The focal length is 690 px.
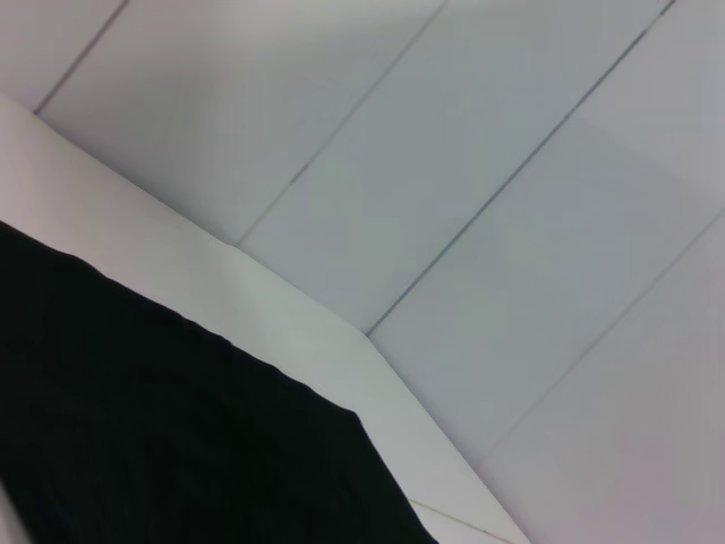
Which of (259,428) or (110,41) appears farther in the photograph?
(110,41)

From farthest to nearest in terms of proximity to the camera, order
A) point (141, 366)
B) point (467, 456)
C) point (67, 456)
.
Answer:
point (467, 456) → point (141, 366) → point (67, 456)

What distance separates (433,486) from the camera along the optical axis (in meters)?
0.936

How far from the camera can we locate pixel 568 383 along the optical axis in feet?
3.959

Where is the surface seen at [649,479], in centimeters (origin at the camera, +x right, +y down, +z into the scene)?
(44.4, 30.7, 104.9)

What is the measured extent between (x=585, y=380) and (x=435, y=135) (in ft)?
1.742

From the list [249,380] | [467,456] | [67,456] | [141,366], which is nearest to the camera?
[67,456]

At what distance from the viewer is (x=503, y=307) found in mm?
1359

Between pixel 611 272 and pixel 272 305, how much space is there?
2.031ft

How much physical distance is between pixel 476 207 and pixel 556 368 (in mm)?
413

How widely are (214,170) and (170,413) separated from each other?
69.1 cm

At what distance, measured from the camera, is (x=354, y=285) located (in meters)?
1.434

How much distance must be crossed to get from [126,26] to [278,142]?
0.305 m

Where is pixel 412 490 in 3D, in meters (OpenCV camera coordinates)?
(0.072, 0.264, 0.855)

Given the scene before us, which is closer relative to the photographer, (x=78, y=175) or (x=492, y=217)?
(x=78, y=175)

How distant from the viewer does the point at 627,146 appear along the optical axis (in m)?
1.358

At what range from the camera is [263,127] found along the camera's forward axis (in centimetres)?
115.8

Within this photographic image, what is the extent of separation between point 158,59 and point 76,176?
240mm

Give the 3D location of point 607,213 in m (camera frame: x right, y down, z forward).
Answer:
(0.479, -0.119, 1.317)

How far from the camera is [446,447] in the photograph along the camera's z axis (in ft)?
3.978

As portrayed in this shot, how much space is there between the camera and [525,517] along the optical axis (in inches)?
44.72

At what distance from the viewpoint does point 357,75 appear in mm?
1192

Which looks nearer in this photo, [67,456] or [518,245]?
[67,456]
